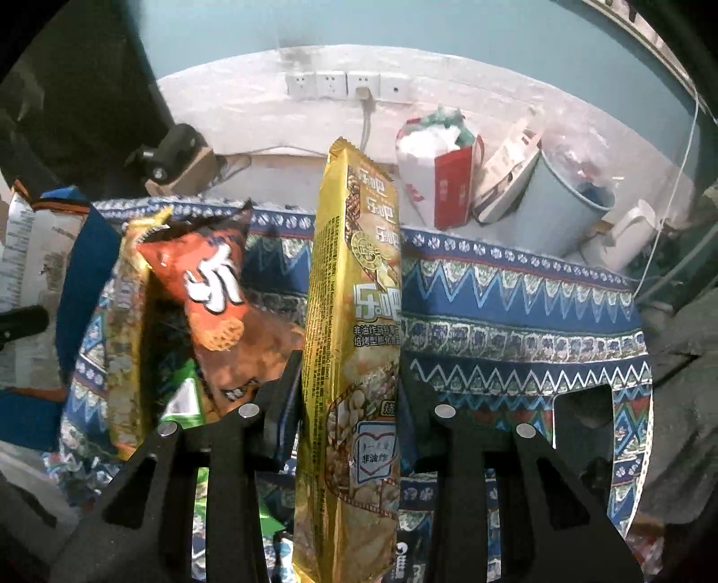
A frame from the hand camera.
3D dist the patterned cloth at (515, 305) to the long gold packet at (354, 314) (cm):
17.8
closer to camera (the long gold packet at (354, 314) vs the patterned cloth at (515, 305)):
long gold packet
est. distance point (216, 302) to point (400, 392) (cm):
11.5
